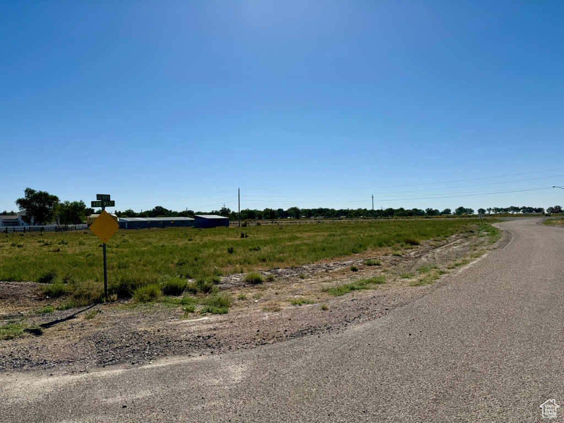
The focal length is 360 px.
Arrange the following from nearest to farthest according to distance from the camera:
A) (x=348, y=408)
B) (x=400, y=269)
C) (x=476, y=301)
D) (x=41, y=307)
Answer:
1. (x=348, y=408)
2. (x=476, y=301)
3. (x=41, y=307)
4. (x=400, y=269)

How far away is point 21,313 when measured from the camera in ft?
32.2

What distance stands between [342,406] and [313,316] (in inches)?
165

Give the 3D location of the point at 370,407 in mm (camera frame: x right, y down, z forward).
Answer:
(984, 2185, 3992)

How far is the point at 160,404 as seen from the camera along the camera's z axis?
4227mm

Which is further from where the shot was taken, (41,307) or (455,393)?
(41,307)

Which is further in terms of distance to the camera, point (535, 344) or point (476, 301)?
point (476, 301)

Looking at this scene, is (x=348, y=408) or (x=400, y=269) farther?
(x=400, y=269)

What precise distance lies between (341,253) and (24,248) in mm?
31353

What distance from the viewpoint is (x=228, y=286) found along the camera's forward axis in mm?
13859

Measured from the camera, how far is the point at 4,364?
18.9 feet

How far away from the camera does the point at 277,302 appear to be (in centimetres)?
1066

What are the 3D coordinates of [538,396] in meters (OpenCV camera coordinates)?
(2.93, 2.11, 4.10)

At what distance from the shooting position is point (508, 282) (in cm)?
1132

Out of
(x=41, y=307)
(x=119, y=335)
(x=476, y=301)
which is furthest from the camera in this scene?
(x=41, y=307)

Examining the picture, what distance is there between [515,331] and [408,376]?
306cm

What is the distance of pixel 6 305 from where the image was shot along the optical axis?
35.3 ft

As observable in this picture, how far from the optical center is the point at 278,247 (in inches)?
1155

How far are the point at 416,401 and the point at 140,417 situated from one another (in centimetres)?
310

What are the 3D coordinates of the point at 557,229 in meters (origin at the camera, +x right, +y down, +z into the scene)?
(33.43, 2.17, 43.50)

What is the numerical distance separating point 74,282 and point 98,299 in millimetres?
3242

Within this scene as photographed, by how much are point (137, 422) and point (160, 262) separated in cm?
1715

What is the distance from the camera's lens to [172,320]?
855 cm
